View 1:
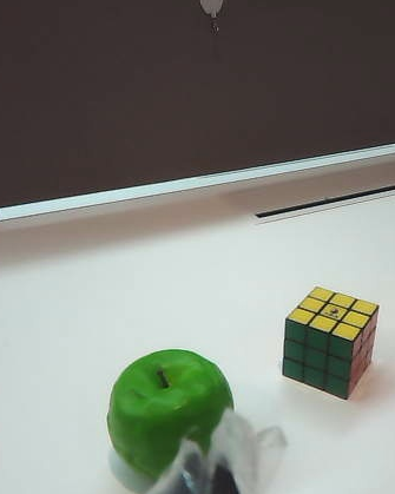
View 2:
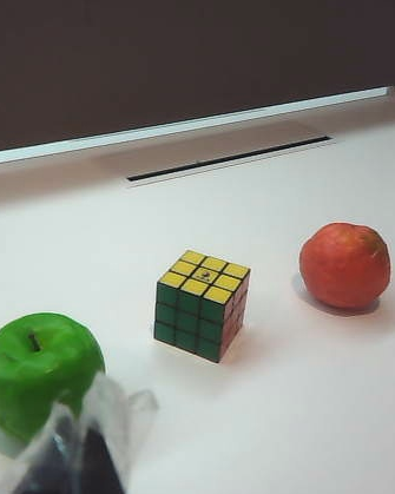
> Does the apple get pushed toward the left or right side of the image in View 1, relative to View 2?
Right.
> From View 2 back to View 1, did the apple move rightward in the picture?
Yes.
